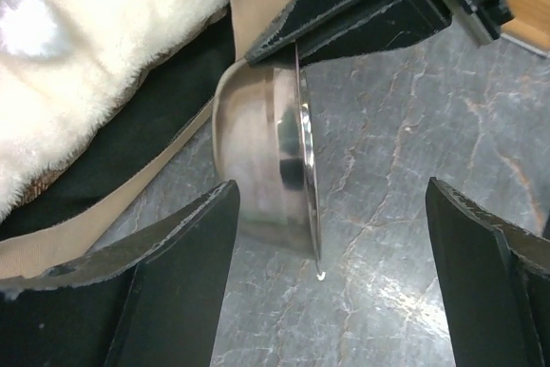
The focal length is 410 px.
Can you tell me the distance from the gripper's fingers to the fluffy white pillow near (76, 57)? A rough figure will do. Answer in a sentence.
The fluffy white pillow near (76, 57) is 0.24 m away.

